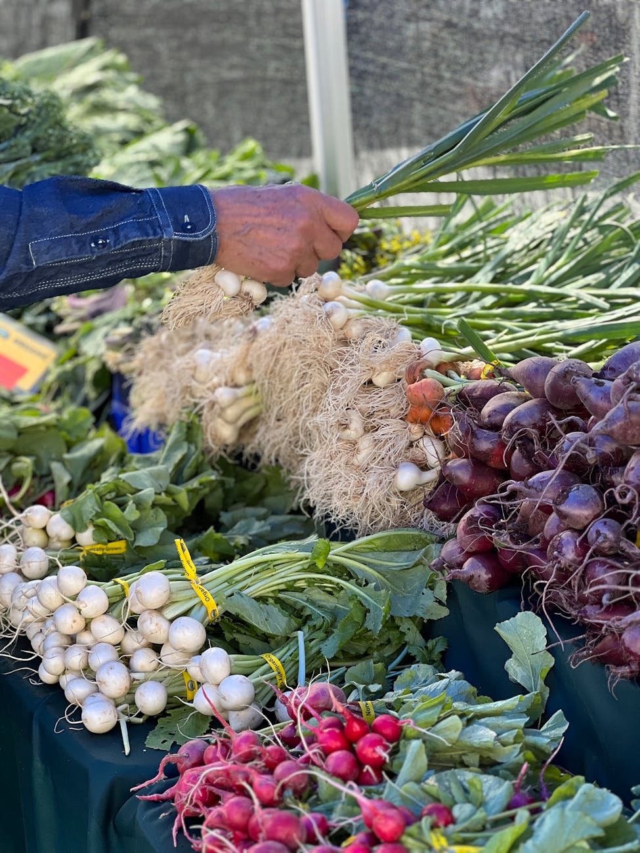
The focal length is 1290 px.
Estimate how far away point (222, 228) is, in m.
1.403
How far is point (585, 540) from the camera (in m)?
1.142
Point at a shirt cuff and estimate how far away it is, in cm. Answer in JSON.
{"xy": [185, 226], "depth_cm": 138.4}
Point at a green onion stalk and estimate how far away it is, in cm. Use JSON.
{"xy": [507, 140], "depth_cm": 148.5}
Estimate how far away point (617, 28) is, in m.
1.758
